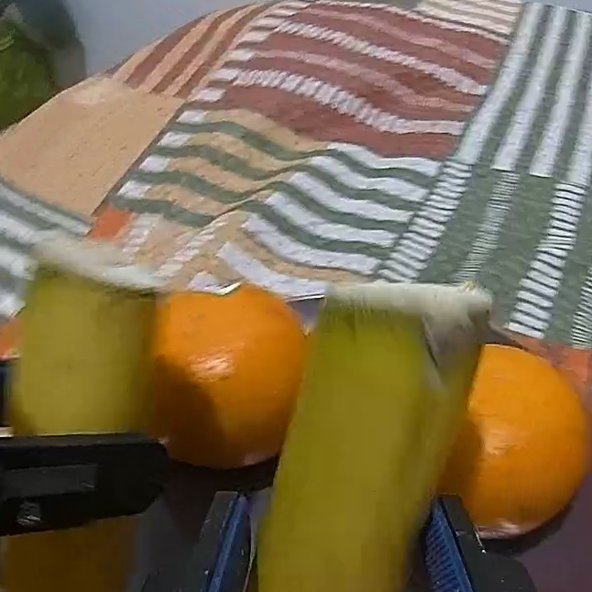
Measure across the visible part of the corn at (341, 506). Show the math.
Real size ~ 2.9 cm
Opposite edges: (274, 489), (419, 526)
Size in the image = sqrt((419 - 274)**2 + (526 - 489)**2) = 150 px
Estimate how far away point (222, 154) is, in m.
0.34
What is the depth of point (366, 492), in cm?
9.7
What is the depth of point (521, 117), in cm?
35.4
